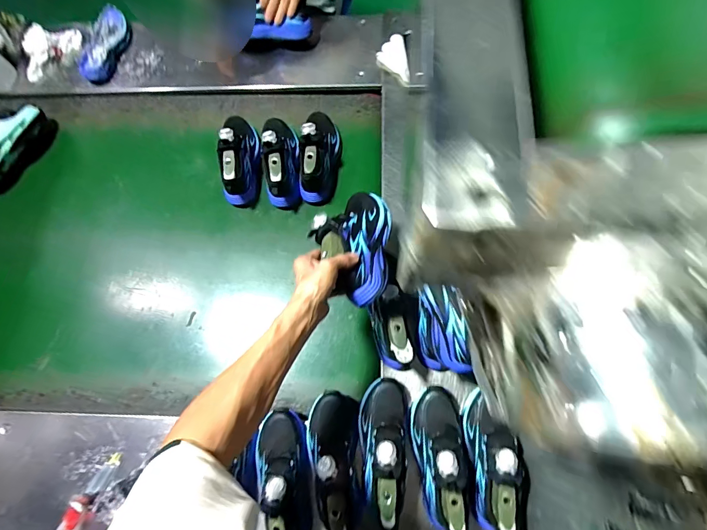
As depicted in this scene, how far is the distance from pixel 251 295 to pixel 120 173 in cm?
44.8

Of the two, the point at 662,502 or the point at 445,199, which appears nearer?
the point at 445,199

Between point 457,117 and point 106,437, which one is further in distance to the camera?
point 106,437

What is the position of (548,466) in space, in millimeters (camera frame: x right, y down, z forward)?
(291, 302, 571)

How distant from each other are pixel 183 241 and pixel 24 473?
1.755ft

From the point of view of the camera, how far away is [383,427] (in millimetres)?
646

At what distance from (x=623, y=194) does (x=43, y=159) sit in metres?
1.216

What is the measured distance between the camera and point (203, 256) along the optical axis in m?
0.878

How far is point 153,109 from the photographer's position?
3.139ft

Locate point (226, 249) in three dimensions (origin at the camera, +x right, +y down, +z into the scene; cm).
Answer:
(-29.7, -3.5, 88.7)

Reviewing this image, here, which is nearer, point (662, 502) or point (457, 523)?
point (662, 502)

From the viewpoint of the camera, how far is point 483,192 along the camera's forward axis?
5.68 inches

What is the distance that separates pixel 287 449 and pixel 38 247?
2.444 ft

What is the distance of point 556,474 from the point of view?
54.8 cm

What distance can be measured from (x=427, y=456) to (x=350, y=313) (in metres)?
0.310

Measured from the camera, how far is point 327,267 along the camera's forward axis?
1.721ft

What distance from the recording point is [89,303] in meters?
0.899

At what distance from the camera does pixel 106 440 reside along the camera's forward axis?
0.727 metres

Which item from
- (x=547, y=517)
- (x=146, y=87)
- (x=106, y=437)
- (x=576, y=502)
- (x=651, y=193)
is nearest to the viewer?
(x=651, y=193)

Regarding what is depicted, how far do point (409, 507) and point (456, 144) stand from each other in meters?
0.702

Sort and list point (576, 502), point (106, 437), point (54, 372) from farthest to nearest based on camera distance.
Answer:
point (54, 372) > point (106, 437) > point (576, 502)

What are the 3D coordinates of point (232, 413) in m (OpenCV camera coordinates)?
(-0.127, 0.156, 0.395)

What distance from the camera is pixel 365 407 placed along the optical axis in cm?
69.3
